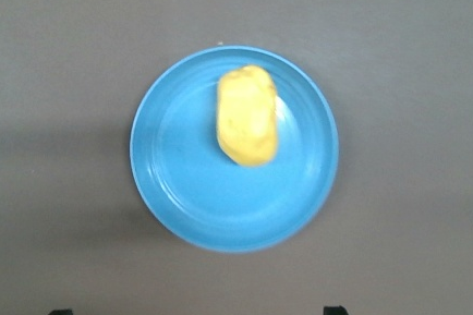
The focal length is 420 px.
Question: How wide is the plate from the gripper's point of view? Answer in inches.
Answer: 7.8 in

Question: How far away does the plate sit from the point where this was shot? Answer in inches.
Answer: 16.6 in

